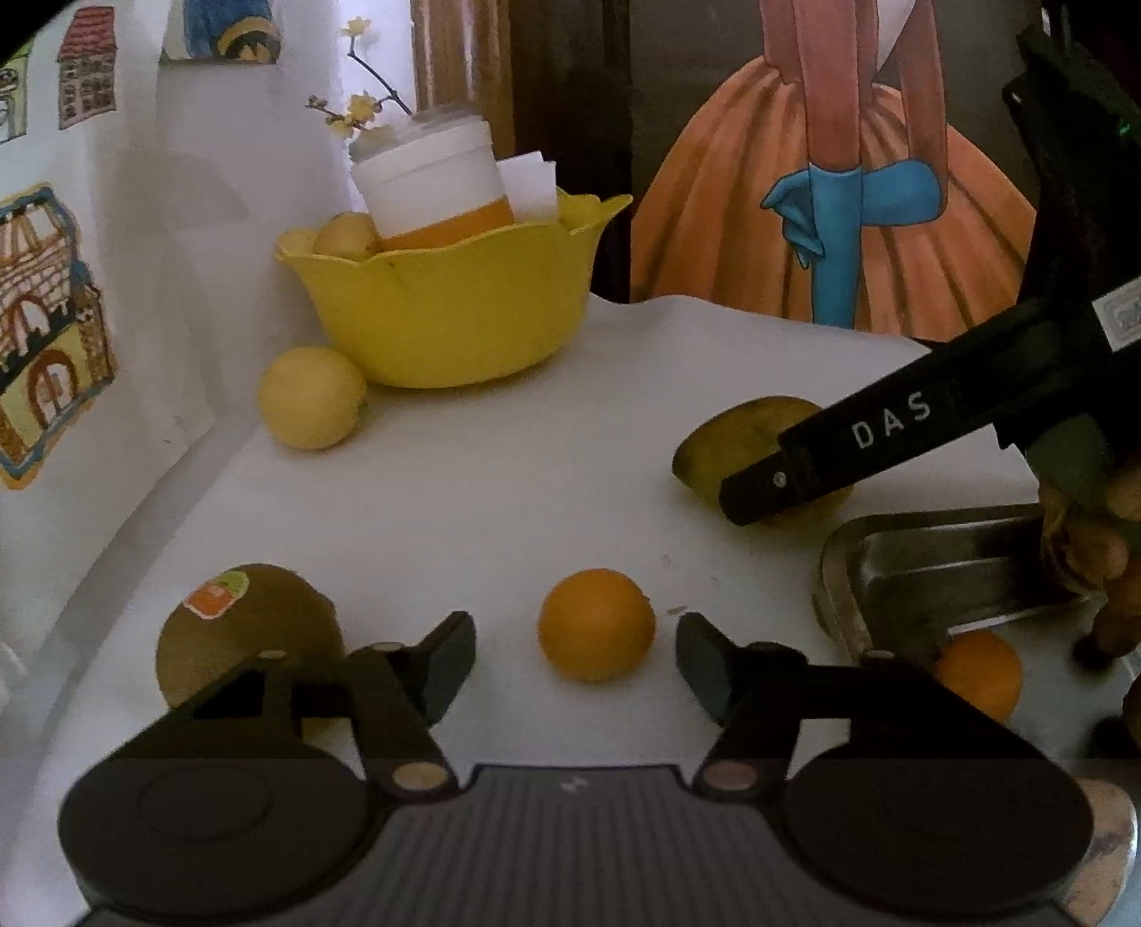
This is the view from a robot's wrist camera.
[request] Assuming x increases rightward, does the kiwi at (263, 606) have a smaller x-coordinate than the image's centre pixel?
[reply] yes
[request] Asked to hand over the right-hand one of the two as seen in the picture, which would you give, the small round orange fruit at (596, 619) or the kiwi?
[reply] the small round orange fruit
